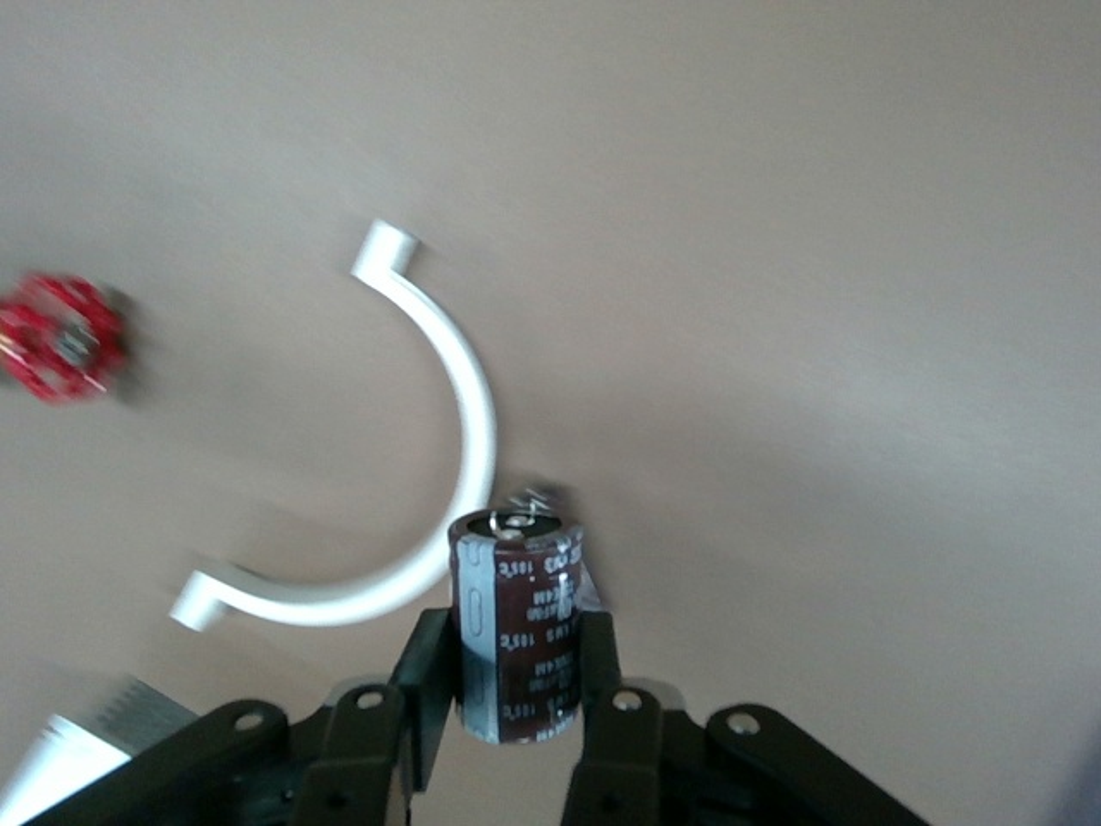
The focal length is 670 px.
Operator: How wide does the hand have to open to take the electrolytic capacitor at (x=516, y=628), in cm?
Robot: 2.7 centimetres
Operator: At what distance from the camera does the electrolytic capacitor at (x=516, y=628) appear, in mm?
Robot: 140 millimetres
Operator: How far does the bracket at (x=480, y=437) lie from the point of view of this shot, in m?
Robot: 0.284 metres
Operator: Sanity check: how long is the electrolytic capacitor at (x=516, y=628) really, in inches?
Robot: 2.0 inches
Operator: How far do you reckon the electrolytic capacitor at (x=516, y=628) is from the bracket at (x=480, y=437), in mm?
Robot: 150 millimetres
